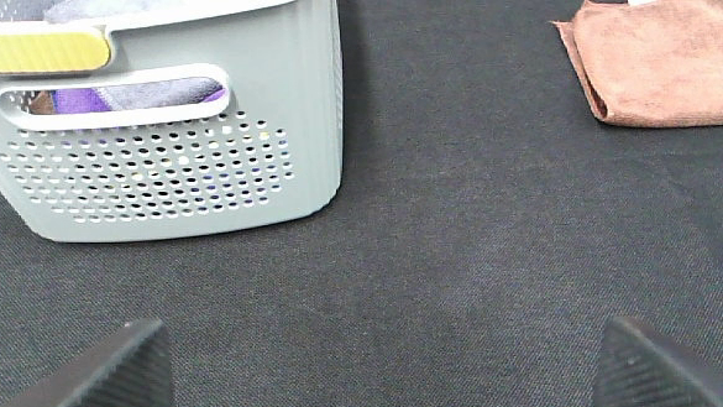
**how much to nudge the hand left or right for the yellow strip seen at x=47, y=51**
left by 0.155 metres

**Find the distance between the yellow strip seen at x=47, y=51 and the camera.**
roughly 0.289 metres

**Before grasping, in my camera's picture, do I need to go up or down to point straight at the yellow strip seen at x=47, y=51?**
up

